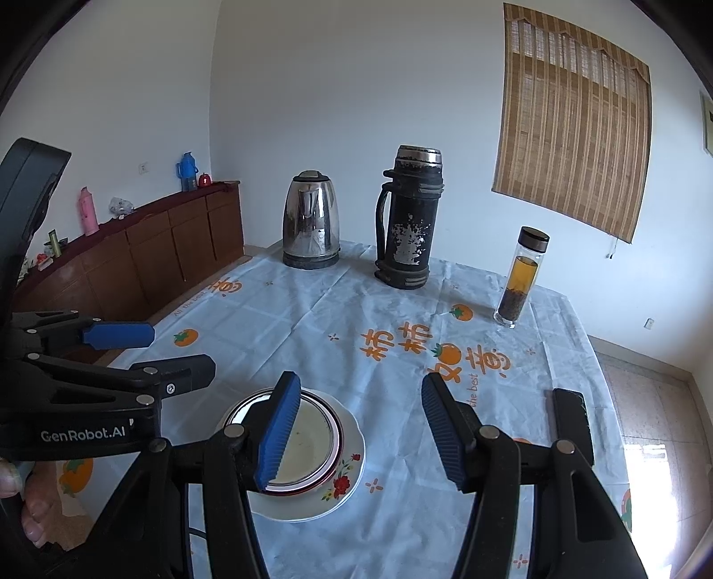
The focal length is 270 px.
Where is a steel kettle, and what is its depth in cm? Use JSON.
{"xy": [310, 222], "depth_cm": 66.2}
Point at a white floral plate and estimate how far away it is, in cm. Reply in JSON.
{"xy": [315, 503], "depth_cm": 22.6}
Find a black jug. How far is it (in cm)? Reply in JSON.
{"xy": [417, 173], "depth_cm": 50.6}
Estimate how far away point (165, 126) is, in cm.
156.9
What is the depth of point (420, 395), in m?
0.40
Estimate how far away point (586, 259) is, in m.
1.43
